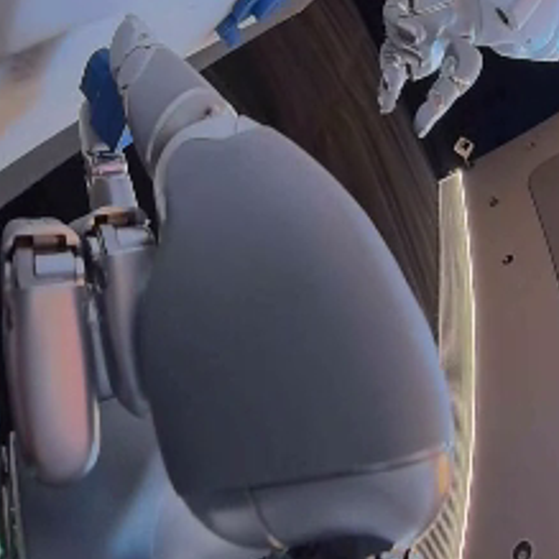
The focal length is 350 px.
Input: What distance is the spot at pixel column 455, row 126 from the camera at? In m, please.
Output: Approx. 3.00 metres.
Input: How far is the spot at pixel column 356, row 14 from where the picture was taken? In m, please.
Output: Approx. 2.21 metres.
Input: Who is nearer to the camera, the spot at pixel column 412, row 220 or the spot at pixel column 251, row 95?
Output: The spot at pixel column 251, row 95.
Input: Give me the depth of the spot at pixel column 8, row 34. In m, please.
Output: Approx. 0.05 metres.
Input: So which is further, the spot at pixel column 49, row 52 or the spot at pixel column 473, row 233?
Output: The spot at pixel column 473, row 233.
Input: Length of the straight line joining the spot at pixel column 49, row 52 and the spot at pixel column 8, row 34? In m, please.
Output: Approx. 0.05 metres.
